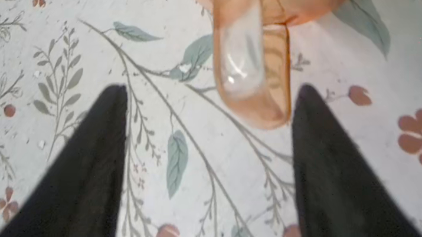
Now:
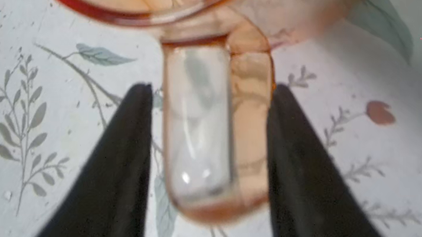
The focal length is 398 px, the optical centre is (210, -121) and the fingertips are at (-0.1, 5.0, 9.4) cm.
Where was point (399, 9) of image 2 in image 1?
[381, 13]
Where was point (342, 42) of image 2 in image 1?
[332, 36]
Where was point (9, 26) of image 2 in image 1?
[58, 2]
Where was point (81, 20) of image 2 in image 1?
[120, 2]
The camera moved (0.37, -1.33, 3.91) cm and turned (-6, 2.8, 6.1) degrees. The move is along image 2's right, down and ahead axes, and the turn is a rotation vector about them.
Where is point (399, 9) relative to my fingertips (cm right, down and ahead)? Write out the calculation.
In image 1: (381, 13)
Lens distortion: small
Without the rotation = (381, 13) rotated by (6, -2.8, -6.1) degrees = (365, -51)
Disparity in y = -51 - 9 = -60 px
Pixels from centre = -51 - (-121) = 70 px
Depth = (focal length * move down - pixels from centre * move ahead) / disparity = (398 * (-1.33) - 70 * 3.91) / (-60) = (-529.34 - 273.7) / (-60) = -803.04 / (-60) = 13.4 cm
Right of the camera ~ 6.4 cm
Down from the camera ~ 4.1 cm
From the fingertips = (right, down, depth) - fingertips = (6.4, 4.1, 13.4) - (-0.1, 5.0, 9.4) = (6.5, -0.9, 4.0) cm
Would the fingertips close on that exact spot? no
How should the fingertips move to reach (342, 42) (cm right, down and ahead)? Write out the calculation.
In image 1: (332, 36)
Lens distortion: small
Without the rotation = (332, 36) rotated by (6, -2.8, -6.1) degrees = (320, -24)
Disparity in y = -24 - 42 = -66 px
Pixels from centre = -24 - (-121) = 97 px
Depth = (focal length * move down - pixels from centre * move ahead) / disparity = (398 * (-1.33) - 97 * 3.91) / (-66) = (-529.34 - 379.27) / (-66) = -908.61 / (-66) = 13.8 cm
Right of the camera ~ 4.6 cm
Down from the camera ~ 5.3 cm
From the fingertips = (right, down, depth) - fingertips = (4.6, 5.3, 13.8) - (-0.1, 5.0, 9.4) = (4.7, 0.3, 4.4) cm
Would the fingertips close on that exact spot? no
